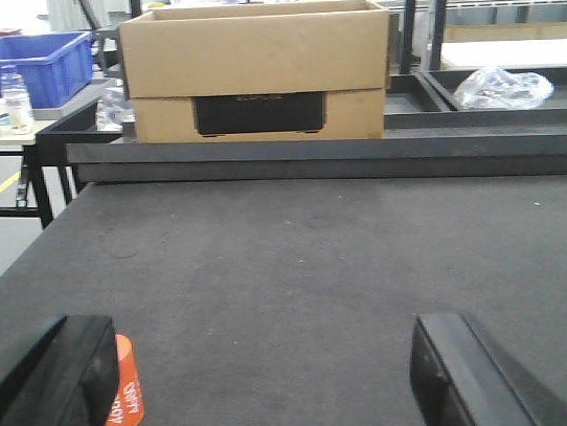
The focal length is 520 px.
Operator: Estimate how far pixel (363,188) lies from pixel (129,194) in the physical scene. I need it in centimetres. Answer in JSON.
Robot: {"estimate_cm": 42.1}
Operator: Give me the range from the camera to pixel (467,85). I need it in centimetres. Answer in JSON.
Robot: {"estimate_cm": 162.5}
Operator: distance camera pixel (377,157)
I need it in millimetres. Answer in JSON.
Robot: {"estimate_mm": 924}
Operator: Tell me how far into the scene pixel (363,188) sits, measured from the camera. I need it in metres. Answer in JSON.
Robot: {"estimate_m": 0.911}
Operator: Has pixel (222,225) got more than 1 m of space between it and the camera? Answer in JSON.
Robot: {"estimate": false}
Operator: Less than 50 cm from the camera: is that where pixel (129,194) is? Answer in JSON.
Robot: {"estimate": false}
